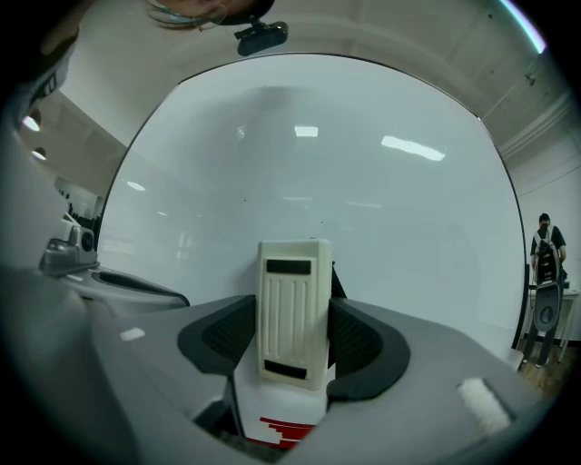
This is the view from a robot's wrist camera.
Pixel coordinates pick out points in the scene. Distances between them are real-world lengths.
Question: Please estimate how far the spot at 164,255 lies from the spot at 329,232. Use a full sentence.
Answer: distance from the spot at 164,255 to the spot at 329,232 is roughly 25.5 centimeters

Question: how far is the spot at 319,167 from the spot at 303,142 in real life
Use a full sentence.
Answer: The spot at 303,142 and the spot at 319,167 are 5.1 centimeters apart.

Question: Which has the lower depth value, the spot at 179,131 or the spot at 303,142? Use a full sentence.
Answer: Out of the spot at 179,131 and the spot at 303,142, closest to the camera is the spot at 303,142.

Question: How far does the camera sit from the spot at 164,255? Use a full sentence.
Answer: The camera sees the spot at 164,255 at a depth of 17.3 centimeters.

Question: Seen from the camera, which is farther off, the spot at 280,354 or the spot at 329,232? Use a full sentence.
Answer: Of the spot at 280,354 and the spot at 329,232, the more distant from the viewpoint is the spot at 329,232.

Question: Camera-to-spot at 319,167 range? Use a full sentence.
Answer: In camera coordinates, the spot at 319,167 has a depth of 17.9 centimeters.

